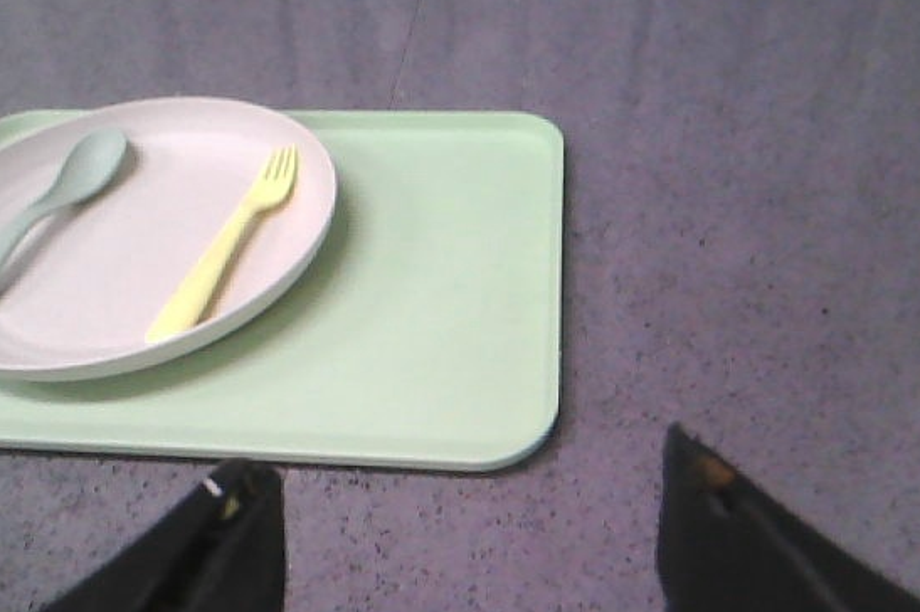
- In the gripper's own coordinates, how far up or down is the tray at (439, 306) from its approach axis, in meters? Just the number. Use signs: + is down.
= 0.082
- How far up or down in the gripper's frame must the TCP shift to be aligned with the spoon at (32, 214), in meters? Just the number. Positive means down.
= 0.055
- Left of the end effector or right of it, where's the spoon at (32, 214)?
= left
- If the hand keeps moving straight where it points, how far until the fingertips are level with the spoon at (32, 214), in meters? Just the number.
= 0.347
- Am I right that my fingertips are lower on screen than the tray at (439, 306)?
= yes
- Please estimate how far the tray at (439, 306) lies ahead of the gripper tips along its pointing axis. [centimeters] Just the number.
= 27.8
